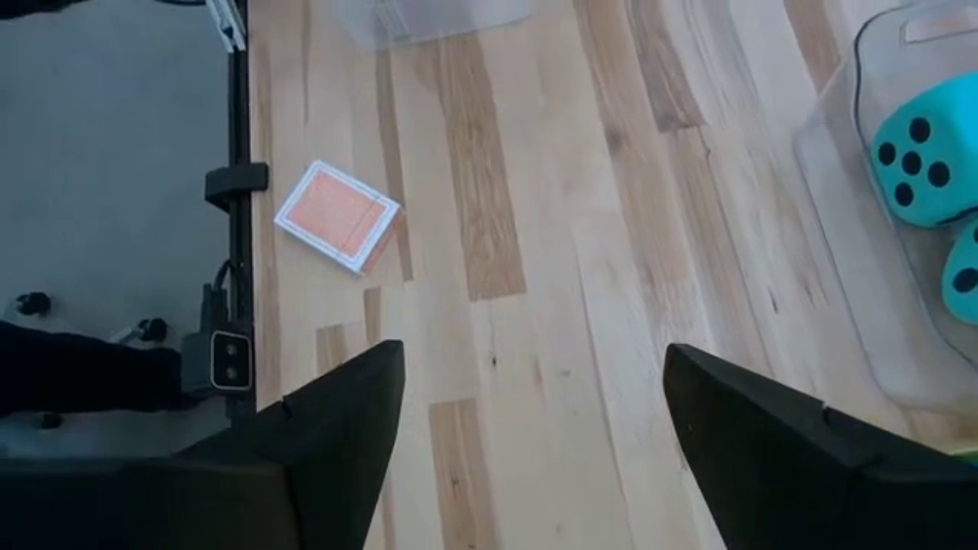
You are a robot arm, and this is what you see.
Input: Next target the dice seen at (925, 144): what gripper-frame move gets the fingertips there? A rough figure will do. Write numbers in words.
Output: Twenty-eight centimetres right, two centimetres up and twenty-four centimetres forward.
